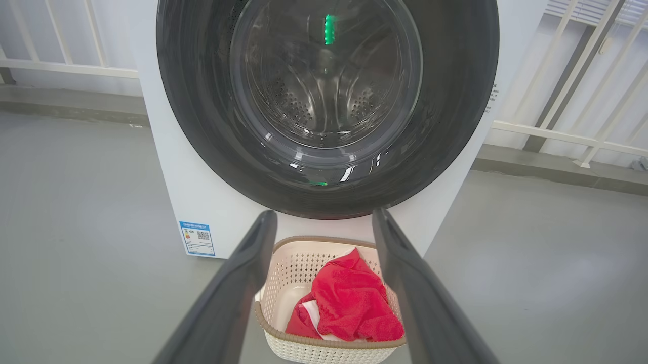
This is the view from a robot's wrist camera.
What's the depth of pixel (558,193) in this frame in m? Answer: Roughly 1.29 meters
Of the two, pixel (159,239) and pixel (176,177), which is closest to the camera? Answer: Pixel (176,177)
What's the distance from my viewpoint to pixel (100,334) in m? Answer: Roughly 0.42 meters
